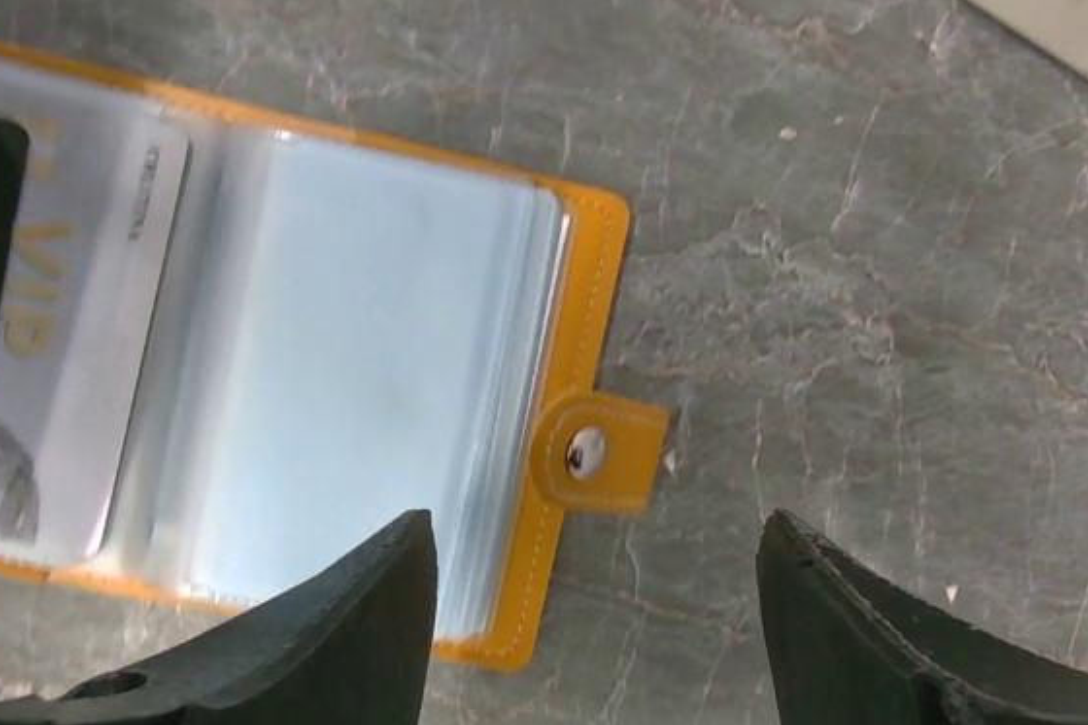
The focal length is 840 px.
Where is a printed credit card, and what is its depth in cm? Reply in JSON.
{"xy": [109, 152], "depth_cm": 15.9}
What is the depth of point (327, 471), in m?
0.168
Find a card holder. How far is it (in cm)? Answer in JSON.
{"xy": [321, 366], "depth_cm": 16.7}
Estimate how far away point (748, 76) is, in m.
0.181
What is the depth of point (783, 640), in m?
0.129
